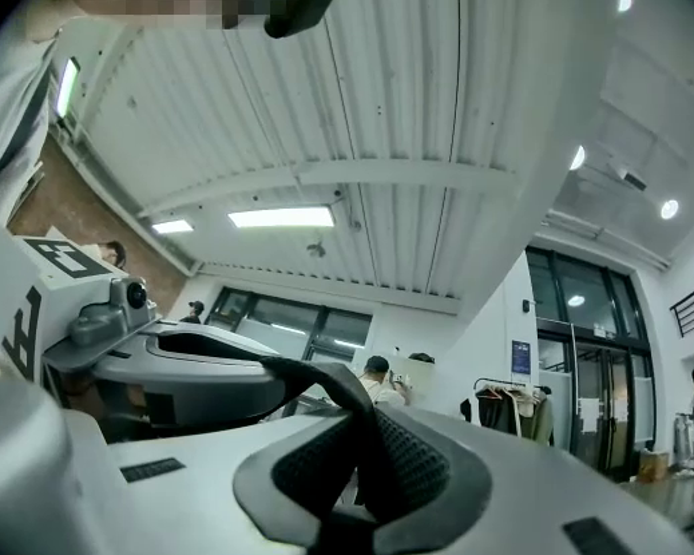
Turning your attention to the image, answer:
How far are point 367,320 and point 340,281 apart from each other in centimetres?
77.7

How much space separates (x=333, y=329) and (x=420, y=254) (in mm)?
1918

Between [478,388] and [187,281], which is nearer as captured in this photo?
[478,388]

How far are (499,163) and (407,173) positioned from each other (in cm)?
68.4

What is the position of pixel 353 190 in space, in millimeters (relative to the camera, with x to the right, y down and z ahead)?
(51, -803, 1818)

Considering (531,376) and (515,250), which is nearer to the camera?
(515,250)

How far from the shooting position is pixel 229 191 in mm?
1942

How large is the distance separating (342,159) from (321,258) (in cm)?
152.7

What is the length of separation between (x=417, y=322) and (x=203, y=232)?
12.387ft

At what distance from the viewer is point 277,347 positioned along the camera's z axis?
333.2cm

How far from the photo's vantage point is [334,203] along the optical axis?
2002mm

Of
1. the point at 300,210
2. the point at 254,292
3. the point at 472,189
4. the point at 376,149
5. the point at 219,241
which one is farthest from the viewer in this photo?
the point at 254,292

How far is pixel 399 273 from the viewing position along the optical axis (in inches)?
103.40

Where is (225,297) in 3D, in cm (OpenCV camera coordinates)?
(-268.4, 38.8, 416.0)

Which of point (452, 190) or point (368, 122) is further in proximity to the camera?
point (452, 190)

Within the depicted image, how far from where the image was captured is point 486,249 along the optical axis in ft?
5.395

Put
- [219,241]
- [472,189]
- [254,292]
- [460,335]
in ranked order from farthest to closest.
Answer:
[254,292] > [219,241] > [460,335] > [472,189]

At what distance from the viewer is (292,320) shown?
11.740ft

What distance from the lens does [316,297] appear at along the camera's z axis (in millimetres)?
3420

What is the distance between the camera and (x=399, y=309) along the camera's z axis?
114.57 inches

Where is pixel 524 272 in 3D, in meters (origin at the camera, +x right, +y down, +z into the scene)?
(3.011, -0.173, 2.710)

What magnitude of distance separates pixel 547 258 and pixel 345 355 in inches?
183.32

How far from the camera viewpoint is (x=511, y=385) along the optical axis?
1755mm
